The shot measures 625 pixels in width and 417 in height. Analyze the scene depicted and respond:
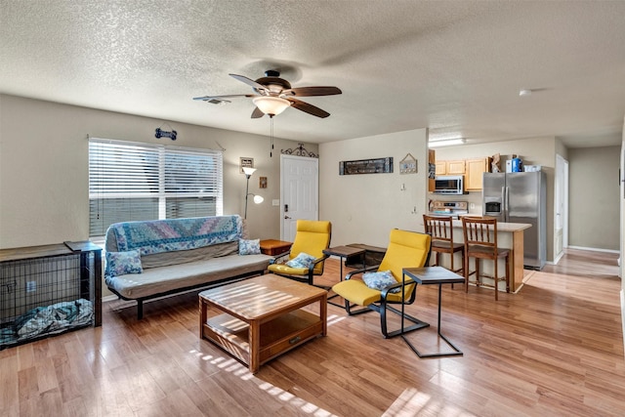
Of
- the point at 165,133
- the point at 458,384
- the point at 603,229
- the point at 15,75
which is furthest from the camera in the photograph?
the point at 603,229

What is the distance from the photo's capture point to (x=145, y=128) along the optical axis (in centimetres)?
436

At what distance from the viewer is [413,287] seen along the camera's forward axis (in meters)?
3.12

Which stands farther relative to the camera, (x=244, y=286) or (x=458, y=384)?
(x=244, y=286)

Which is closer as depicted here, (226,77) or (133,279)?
(226,77)

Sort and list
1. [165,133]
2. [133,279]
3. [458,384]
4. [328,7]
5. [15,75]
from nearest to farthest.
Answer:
1. [328,7]
2. [458,384]
3. [15,75]
4. [133,279]
5. [165,133]

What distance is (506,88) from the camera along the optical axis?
123 inches

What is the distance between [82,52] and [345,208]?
193 inches

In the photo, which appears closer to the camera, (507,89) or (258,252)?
(507,89)

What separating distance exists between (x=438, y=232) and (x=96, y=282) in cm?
452

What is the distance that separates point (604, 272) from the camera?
535 centimetres

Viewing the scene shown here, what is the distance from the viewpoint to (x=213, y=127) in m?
5.04

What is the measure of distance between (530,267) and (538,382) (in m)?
4.08

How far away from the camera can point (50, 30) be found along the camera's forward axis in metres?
2.04

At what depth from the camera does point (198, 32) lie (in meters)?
2.07

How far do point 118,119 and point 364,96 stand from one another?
321 cm

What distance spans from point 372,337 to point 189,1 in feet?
9.82

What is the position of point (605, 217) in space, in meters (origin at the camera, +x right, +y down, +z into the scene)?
(6.64, 0.20, 7.06)

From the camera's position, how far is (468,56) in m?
2.42

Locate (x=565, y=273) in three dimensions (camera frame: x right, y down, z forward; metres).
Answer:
(4.33, 1.12, 5.33)

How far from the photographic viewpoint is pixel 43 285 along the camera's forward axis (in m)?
3.54

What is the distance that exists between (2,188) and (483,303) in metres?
5.71

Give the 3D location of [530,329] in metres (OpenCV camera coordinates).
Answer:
(2.23, 1.23, 3.18)
